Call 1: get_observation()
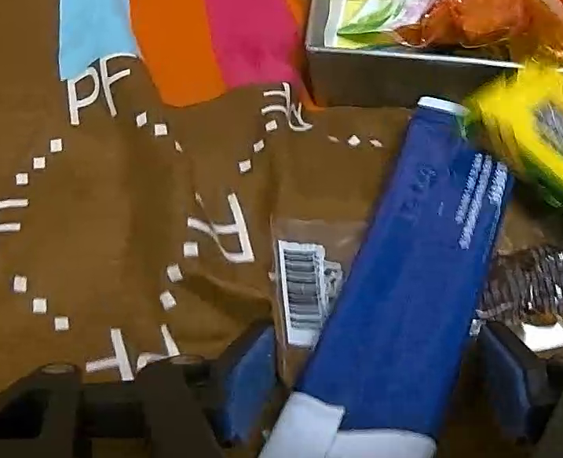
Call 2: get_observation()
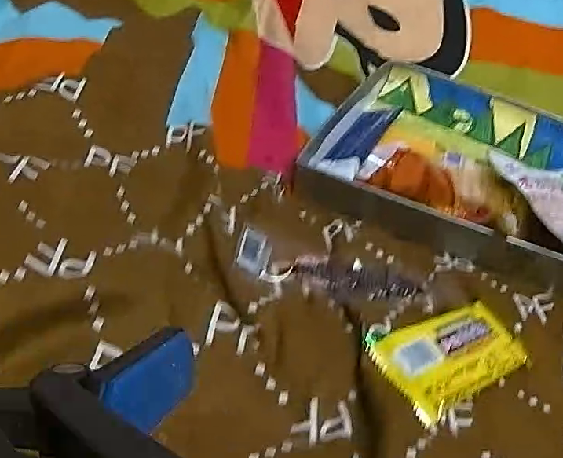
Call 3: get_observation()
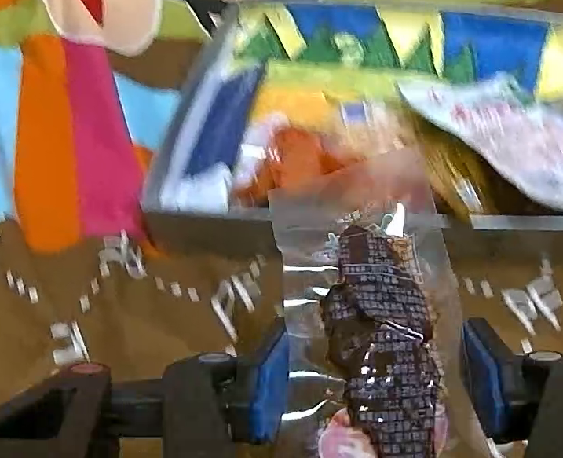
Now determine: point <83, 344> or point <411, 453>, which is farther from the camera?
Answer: point <83, 344>
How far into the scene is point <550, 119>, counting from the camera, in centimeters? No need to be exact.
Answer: 35 centimetres
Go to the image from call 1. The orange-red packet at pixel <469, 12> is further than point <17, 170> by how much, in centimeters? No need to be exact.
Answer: 6 centimetres
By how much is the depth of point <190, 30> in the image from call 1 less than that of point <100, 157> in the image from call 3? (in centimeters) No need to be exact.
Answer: 8 centimetres
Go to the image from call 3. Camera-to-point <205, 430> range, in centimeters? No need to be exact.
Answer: 8 centimetres
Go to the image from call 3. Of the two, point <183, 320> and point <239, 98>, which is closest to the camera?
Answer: point <183, 320>
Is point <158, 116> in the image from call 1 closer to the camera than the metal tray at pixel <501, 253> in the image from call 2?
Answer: yes
